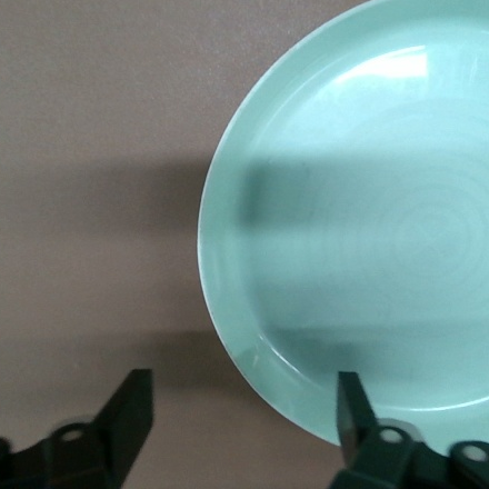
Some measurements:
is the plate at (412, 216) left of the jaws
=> no
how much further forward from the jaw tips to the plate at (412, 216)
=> 15 millimeters
